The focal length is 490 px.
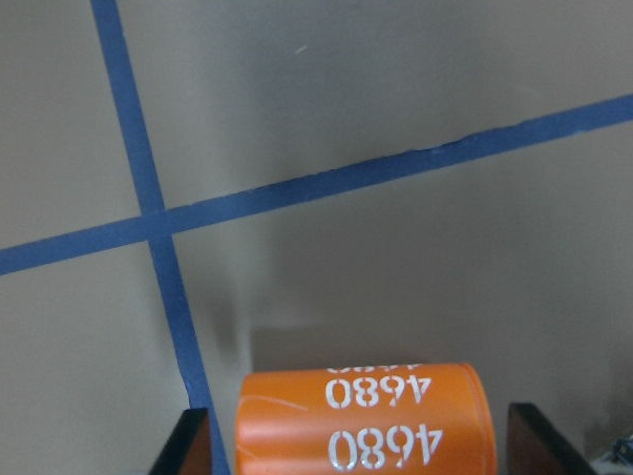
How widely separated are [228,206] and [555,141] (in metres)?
0.131

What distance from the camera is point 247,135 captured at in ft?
0.633

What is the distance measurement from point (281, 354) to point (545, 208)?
11.9 cm

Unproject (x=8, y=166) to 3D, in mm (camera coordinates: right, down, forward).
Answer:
(-124, -28, 195)

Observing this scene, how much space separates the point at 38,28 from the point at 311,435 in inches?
7.36

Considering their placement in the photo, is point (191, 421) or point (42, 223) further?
point (42, 223)

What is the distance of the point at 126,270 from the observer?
0.195 m

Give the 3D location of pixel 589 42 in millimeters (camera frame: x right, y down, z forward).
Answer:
(106, -76, 189)

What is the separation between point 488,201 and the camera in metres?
0.191

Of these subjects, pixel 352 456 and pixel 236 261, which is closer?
pixel 352 456

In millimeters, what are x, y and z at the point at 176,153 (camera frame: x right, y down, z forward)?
(-55, -33, 194)

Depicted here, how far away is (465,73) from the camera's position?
19.1 cm

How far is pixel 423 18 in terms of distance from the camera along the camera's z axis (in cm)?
19.1

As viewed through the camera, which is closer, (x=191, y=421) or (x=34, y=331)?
(x=191, y=421)

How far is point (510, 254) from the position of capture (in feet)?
0.626

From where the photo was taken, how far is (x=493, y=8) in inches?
7.49

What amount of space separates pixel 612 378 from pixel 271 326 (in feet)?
0.448

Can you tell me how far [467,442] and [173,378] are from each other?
0.114m

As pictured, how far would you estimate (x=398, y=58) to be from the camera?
0.627ft

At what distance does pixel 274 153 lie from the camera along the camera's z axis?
193 mm

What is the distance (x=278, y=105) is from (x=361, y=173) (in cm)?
4.2
